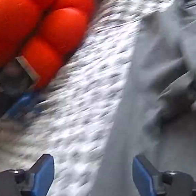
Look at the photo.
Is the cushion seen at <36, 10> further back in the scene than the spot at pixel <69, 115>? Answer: Yes
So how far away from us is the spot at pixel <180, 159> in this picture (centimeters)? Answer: Maybe 22.8 cm.
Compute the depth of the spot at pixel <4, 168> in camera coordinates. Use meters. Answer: The spot at pixel <4, 168> sits about 0.585 m away.
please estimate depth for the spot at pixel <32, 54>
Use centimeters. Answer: It's roughly 58.6 cm from the lens.
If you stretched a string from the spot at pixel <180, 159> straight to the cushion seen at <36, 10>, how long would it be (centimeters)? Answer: About 48.4 cm, straight-line.
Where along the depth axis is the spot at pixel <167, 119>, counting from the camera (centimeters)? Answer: Estimated at 25.8 cm.
